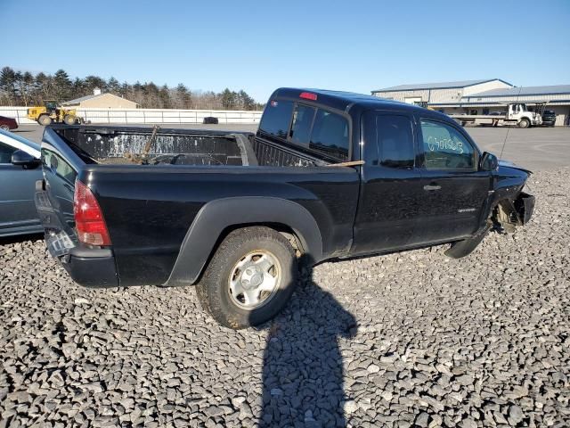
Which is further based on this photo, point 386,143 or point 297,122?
point 297,122

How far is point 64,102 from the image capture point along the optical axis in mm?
60719

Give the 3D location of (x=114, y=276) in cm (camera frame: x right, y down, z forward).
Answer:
(-116, 43, 254)

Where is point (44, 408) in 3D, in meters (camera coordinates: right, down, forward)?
(-1.42, 1.15, 2.20)

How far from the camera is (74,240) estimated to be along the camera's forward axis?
8.77 ft

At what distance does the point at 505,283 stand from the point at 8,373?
466 centimetres

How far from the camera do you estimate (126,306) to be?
11.2 feet

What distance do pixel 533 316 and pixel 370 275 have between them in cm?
157

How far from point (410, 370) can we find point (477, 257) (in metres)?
2.82

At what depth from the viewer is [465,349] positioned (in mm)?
3000

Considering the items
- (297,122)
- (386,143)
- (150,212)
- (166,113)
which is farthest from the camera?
(166,113)

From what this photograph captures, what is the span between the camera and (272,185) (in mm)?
2889

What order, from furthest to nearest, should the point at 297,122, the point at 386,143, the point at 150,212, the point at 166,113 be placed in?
the point at 166,113
the point at 297,122
the point at 386,143
the point at 150,212

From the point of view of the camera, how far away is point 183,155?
4621 millimetres

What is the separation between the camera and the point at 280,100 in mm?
4477

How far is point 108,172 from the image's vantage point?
93.1 inches

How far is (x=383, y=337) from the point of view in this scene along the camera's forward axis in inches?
123

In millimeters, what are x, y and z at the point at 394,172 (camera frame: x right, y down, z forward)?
(1018, -386, 3484)

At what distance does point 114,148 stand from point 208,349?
8.75 ft

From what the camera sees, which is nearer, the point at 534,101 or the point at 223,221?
the point at 223,221

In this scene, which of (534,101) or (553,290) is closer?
(553,290)

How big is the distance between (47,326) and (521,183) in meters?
5.42

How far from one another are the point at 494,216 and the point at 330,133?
323 cm
